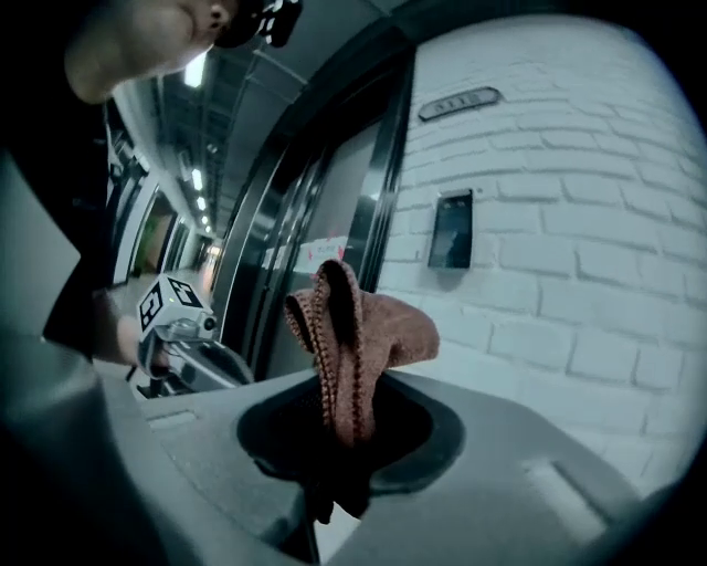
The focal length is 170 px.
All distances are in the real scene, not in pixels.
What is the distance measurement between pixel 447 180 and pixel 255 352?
156.4cm

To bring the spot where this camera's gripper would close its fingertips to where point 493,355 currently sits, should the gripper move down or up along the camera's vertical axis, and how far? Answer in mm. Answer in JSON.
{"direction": "down", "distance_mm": 55}

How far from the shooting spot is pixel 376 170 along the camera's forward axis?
415mm

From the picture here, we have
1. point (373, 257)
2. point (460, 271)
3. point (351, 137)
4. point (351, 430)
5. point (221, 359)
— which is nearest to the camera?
point (351, 430)

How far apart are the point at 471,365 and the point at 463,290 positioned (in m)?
0.12

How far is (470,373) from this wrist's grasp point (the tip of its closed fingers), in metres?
0.23

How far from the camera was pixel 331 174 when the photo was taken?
118.1 centimetres

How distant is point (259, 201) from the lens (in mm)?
2111

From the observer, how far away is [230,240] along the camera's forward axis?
196.3 centimetres

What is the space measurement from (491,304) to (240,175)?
4.79 m

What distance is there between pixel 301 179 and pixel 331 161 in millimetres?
335

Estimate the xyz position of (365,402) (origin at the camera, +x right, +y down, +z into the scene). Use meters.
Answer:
(0.005, 0.058, 0.069)

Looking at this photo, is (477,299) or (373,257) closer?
(477,299)

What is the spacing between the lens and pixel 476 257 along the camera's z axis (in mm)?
243

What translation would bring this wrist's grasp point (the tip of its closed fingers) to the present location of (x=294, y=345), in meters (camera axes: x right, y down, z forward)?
(-0.361, 0.341, 0.855)

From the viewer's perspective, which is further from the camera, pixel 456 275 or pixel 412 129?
pixel 412 129

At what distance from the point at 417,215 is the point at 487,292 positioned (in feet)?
0.71

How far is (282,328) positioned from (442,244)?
1157mm

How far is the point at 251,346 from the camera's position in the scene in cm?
124.9

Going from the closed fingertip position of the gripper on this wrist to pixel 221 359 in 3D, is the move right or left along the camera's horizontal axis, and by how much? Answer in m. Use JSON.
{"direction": "left", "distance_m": 0.172}

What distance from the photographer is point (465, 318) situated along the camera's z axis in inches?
9.23

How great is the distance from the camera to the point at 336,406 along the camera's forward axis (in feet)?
0.22

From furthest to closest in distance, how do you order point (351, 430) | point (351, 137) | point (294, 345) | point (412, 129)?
point (351, 137), point (294, 345), point (412, 129), point (351, 430)

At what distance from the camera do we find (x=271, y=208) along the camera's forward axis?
207.3 cm

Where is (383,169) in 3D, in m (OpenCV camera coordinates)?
(0.079, -0.298, 0.392)

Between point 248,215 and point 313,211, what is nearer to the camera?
point 313,211

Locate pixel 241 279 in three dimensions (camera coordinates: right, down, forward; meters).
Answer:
(-1.462, -0.032, 1.928)
